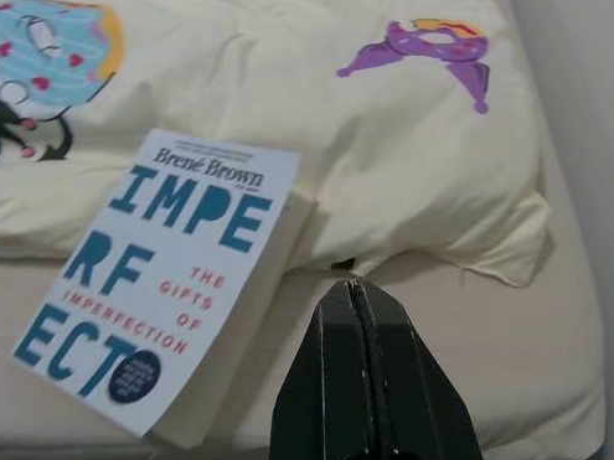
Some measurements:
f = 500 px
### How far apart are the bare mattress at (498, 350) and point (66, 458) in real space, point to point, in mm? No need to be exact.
Somewhere around 306 millimetres.

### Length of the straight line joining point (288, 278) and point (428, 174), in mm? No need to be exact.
My estimate is 128 millimetres.

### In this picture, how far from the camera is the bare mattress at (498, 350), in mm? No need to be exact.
Roughly 370 millimetres.

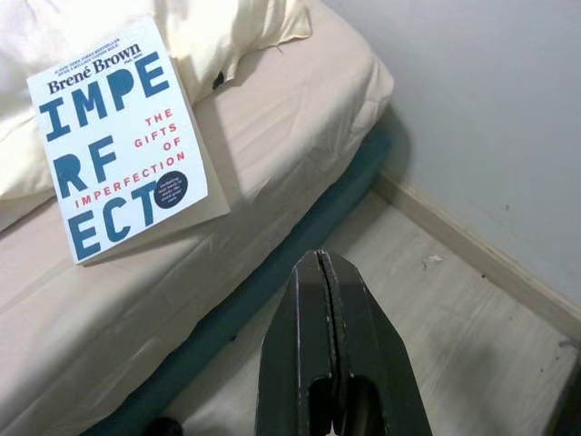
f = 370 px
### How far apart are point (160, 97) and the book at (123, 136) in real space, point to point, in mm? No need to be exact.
Somewhere around 48 millimetres.

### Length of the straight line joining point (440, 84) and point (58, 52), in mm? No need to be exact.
My estimate is 476 millimetres.

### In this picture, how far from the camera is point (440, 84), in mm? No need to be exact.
Roughly 529 millimetres.

